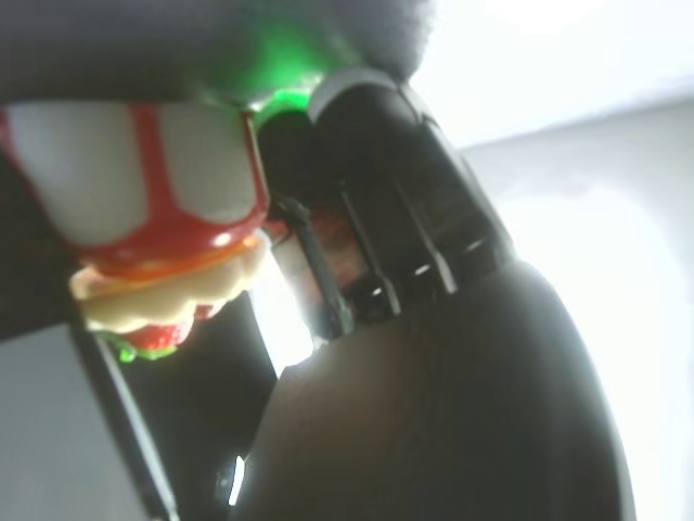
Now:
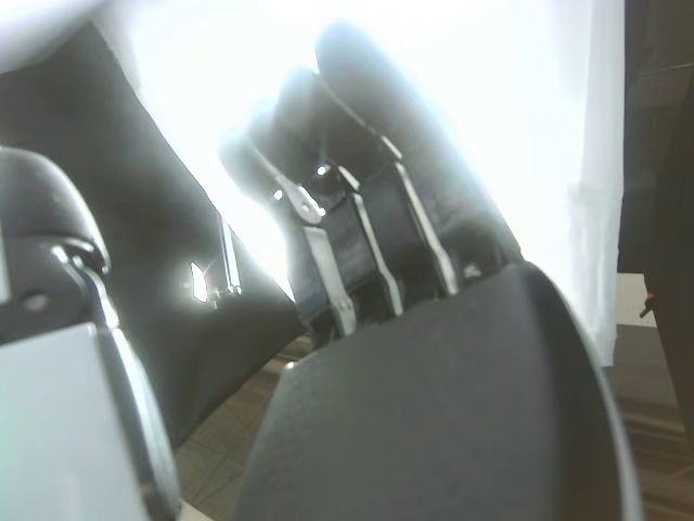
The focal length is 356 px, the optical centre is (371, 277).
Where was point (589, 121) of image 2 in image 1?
out of view
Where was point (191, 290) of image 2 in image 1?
[226, 492]
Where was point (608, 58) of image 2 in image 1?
out of view
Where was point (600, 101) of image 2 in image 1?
out of view
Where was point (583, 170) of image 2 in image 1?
out of view
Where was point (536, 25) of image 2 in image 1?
out of view
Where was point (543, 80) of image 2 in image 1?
out of view
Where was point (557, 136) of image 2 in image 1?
out of view
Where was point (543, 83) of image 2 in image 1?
out of view
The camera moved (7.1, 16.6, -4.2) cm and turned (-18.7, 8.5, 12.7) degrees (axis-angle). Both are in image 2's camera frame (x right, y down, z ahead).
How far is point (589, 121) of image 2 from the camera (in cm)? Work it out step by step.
In image 1: out of view, so can't triangulate
Depth ≈ 38.9 cm
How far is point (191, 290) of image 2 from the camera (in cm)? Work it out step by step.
In image 1: (226, 492)
Lens distortion: small
Without the rotation = (226, 492) rotated by (18.7, -8.5, -12.7) degrees = (222, 392)
Disparity in y = 392 − 290 = 102 px
Pixels from centre = 392 − 277 = 115 px
Depth = (focal length × move down − pixels from centre × move ahead) ÷ disparity = (356 × 16.6 − 115 × (-4.2)) ÷ 102 = (5909.6 − (-483)) ÷ 102 = 6392.6 ÷ 102 = 62.7 cm
